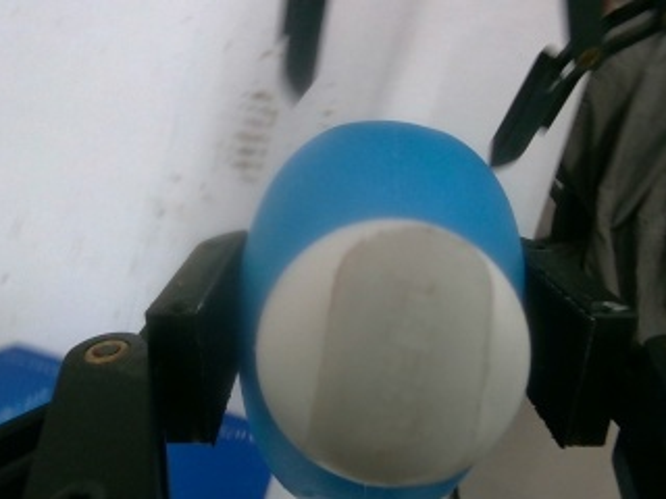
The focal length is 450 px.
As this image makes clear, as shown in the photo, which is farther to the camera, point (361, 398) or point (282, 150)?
point (282, 150)

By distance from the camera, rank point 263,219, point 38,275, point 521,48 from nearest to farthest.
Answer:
point 263,219 → point 521,48 → point 38,275

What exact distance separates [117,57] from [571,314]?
0.39 meters

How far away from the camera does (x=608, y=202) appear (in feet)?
1.54

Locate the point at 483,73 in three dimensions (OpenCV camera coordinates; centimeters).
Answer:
(11.7, -13.7, 35.2)

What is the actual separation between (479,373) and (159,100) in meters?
0.36

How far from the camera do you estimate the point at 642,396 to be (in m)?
0.07

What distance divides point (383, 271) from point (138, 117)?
1.169ft

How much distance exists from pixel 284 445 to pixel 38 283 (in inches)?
14.99

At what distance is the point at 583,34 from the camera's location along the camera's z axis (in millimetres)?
144

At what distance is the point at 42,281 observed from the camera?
0.38 m

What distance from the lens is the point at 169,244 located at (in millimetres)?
370

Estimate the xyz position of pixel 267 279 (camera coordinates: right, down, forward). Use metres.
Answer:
(-0.012, 0.005, 0.080)

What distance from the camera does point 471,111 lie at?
0.35 m

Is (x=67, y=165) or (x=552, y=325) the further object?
(x=67, y=165)

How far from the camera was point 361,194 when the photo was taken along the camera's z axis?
0.08 metres

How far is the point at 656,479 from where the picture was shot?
0.07 meters
